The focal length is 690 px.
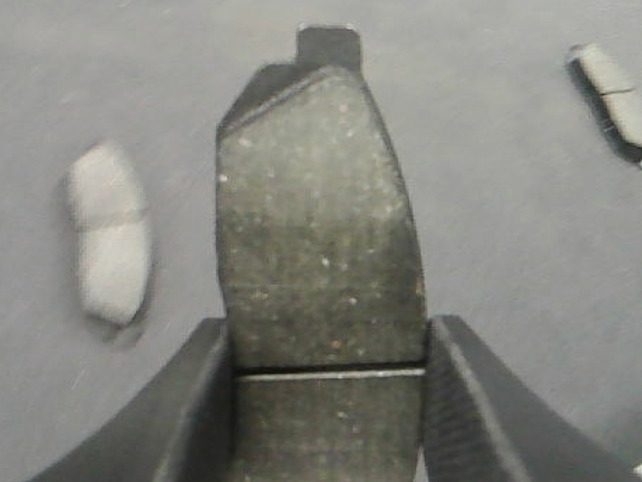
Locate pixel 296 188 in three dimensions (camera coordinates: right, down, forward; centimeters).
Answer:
(-0.4, -0.8, 10.4)

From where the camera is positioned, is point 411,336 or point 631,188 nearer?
point 411,336

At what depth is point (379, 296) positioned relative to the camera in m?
0.110

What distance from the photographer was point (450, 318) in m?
0.116

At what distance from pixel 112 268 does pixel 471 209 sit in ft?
0.733

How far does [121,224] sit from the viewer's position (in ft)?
1.192

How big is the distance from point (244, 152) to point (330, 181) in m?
0.014

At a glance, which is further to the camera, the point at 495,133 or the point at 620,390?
the point at 495,133

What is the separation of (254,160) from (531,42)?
49.2 cm

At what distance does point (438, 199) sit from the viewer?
0.440 m

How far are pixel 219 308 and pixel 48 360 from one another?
0.084 m

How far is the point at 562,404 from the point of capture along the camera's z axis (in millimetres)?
396

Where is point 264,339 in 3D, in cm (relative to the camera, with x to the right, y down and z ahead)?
(-0.9, 1.6, 11.1)

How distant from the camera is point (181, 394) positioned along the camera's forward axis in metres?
0.093

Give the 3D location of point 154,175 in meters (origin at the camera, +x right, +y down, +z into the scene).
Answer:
(-0.094, -0.037, 0.396)

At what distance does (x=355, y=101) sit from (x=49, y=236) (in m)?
0.295

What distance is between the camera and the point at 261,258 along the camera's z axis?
10.7cm

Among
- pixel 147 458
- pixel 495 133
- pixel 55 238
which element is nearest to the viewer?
pixel 147 458

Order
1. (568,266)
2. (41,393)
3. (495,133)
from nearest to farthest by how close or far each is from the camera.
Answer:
(41,393) < (568,266) < (495,133)

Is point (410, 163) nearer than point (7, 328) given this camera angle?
No

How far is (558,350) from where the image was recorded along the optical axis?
16.22 inches

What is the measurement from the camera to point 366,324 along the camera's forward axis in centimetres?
11.1

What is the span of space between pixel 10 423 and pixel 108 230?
0.326 ft
